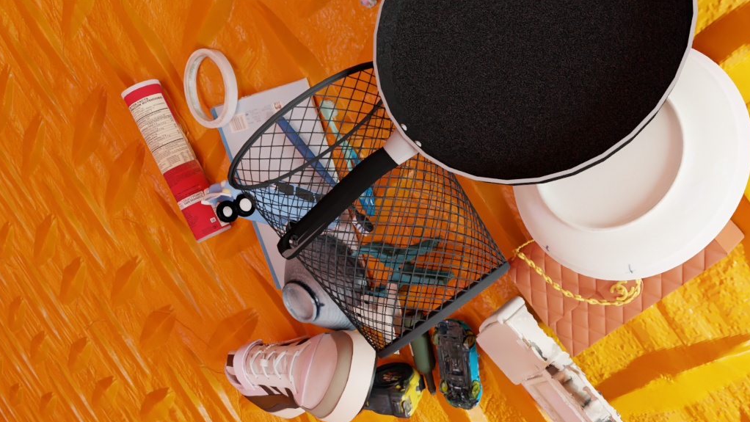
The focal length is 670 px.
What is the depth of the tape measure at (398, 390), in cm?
79.4
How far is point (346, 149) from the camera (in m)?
0.722
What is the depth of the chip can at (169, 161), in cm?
90.2
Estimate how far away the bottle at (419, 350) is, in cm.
77.3
